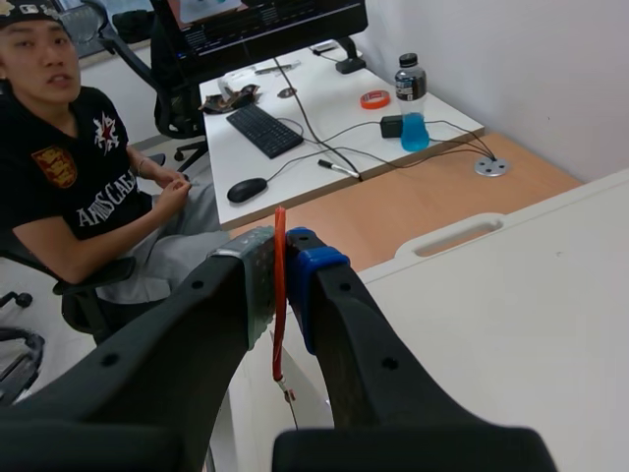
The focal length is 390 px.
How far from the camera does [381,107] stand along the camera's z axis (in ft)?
3.759

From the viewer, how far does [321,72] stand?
149.1 cm

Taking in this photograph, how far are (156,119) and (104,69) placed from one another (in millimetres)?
680

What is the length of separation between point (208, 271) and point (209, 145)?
4.072 ft

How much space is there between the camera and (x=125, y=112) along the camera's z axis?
2.933m

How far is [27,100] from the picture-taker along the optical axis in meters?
0.879

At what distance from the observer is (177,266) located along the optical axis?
108.5 centimetres

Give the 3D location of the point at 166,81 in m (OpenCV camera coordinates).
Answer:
(-0.917, -0.911, 2.277)

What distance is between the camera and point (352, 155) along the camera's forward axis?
0.986m

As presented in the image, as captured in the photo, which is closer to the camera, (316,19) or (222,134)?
(316,19)

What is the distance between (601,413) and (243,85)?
5.277ft

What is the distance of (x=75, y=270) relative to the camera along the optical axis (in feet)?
3.057

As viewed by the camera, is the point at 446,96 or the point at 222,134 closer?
the point at 446,96

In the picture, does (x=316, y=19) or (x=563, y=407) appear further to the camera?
(x=316, y=19)

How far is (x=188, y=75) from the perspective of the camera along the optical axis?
118.7 cm

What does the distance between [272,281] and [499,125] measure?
94.8cm

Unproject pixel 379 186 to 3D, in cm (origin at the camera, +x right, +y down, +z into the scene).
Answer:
(13.7, -10.9, 88.6)

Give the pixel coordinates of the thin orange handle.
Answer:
(279, 330)
